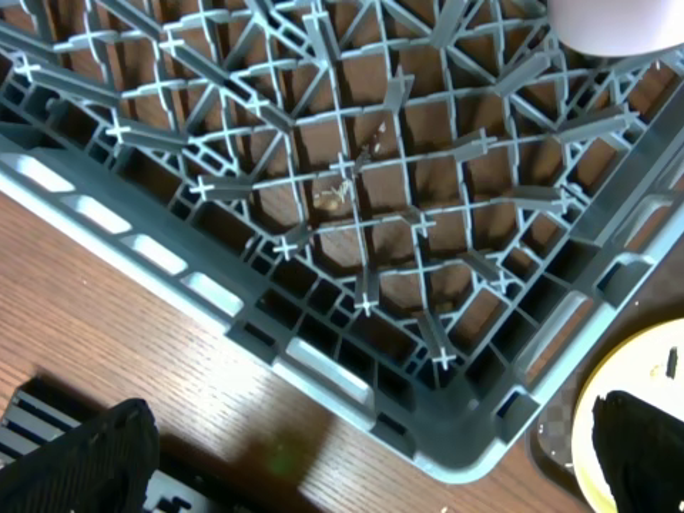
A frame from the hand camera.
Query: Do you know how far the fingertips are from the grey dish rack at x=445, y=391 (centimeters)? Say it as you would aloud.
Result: twenty-six centimetres
